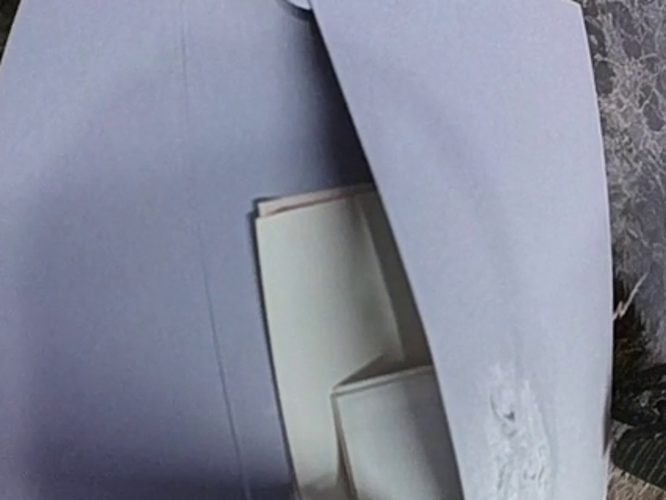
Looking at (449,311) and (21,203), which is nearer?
(21,203)

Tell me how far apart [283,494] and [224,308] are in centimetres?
3.4

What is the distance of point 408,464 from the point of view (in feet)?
0.324

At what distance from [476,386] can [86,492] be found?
77 millimetres

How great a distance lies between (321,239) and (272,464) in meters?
0.038

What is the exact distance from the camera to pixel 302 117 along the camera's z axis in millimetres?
84

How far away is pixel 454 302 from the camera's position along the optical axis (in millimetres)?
102

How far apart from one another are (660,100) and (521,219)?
0.307 feet

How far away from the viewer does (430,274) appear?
3.88 inches

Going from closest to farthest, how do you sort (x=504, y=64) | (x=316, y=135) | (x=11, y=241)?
1. (x=11, y=241)
2. (x=316, y=135)
3. (x=504, y=64)

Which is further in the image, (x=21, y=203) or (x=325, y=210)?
(x=325, y=210)

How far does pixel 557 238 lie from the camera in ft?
0.399

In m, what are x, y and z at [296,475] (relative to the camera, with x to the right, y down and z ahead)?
(-0.006, 0.039, 0.086)

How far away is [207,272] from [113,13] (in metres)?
0.041

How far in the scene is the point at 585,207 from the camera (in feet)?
0.422

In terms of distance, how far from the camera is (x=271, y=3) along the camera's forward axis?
0.262 ft

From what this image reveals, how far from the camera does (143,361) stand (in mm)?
73

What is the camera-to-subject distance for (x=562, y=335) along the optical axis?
4.90 inches

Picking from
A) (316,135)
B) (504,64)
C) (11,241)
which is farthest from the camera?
(504,64)

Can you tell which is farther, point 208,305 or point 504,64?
point 504,64

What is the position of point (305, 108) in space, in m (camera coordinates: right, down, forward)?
(-0.004, -0.023, 0.084)

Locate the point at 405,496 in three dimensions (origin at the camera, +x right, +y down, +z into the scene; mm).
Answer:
(14, 49, 99)

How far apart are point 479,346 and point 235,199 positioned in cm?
5.9
